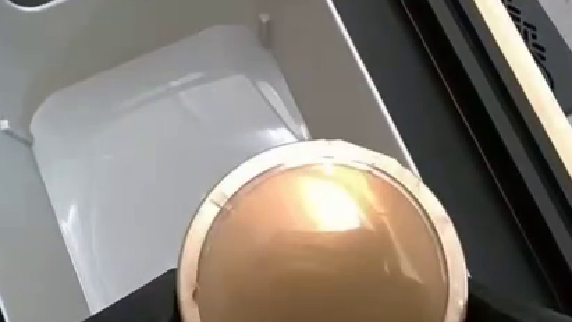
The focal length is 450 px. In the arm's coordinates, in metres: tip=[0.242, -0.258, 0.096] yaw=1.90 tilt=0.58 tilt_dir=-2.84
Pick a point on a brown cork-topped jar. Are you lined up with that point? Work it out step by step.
Brown cork-topped jar: at (324, 286)
Where the gripper would land: (315, 286)
Error right in the picture ≈ -0.001 m
Error up in the picture ≈ -0.002 m
Picture right, in the arm's axes = (cos(yaw), sin(yaw)) = (cos(1.90), sin(1.90)) = (-0.323, 0.946)
Picture up, in the arm's axes = (-sin(yaw), cos(yaw)) = (-0.946, -0.323)
Move = error right × picture right + error up × picture up = -0.001 × (-0.323, 0.946) + (-0.002) × (-0.946, -0.323) = (0.002, 0.000) m
Goal = tip + move = (0.242, -0.258) + (0.002, 0.000) = (0.244, -0.258) m
Distance to move = √(0.002² + 0.000²) = 0.002 m
Lined up (within 0.02 m)? 0.002 < 0.02, so yes
